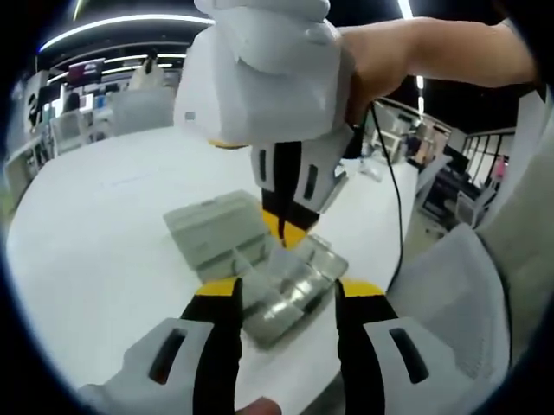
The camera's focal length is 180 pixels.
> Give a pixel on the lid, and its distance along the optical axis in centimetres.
(x=212, y=230), 26.3 cm
